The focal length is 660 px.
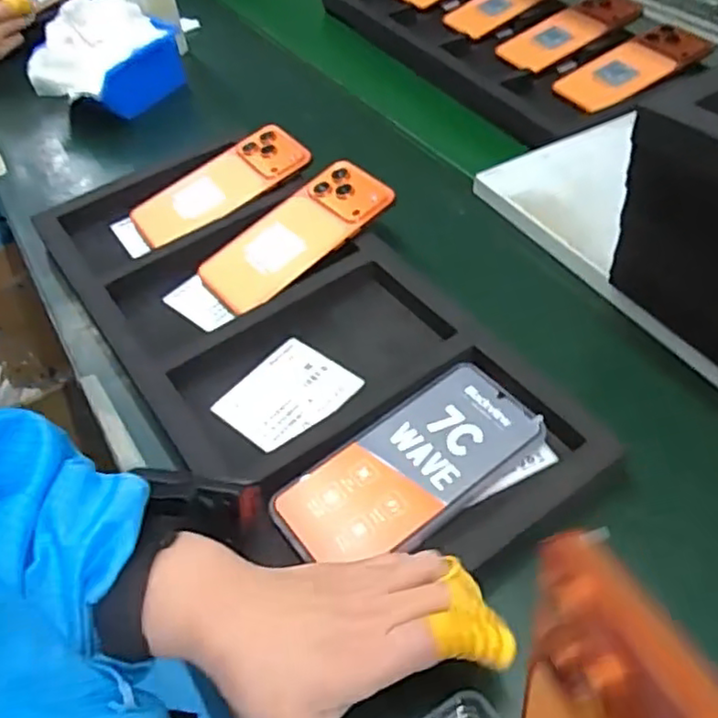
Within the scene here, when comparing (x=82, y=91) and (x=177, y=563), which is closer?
(x=177, y=563)

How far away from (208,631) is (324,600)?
0.053 metres

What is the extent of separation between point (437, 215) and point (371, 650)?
0.420 meters

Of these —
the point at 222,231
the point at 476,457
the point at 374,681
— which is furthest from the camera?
the point at 222,231

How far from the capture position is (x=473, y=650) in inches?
11.30

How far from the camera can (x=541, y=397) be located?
0.421m

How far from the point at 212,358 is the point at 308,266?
0.111m

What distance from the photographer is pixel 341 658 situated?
0.929 ft

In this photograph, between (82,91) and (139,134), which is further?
(139,134)

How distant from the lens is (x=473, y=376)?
442 mm

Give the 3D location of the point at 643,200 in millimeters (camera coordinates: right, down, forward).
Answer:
(171, -96, 398)

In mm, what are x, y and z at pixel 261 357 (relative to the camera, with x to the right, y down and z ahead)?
(-72, -1, 488)

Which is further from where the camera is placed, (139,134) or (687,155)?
(139,134)

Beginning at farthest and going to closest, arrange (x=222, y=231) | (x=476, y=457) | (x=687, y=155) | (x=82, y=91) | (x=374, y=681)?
(x=82, y=91)
(x=222, y=231)
(x=476, y=457)
(x=687, y=155)
(x=374, y=681)

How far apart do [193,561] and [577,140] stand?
51.6 centimetres

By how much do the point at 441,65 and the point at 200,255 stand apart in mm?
416

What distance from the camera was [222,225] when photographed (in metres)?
0.571

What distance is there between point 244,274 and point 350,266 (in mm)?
89

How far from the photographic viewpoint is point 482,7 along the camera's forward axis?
856 mm

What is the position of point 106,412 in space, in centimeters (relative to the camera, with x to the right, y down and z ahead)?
(-18.9, 4.0, 49.6)

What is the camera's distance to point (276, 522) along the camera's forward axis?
395 mm

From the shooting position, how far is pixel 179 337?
49.8cm

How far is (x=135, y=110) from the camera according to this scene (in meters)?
0.764
